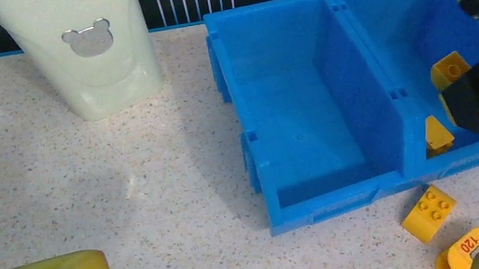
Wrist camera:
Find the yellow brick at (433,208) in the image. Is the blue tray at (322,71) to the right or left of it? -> left
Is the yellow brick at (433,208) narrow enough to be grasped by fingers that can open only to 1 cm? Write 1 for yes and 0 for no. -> 0
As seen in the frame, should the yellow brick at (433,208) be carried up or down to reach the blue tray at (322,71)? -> up
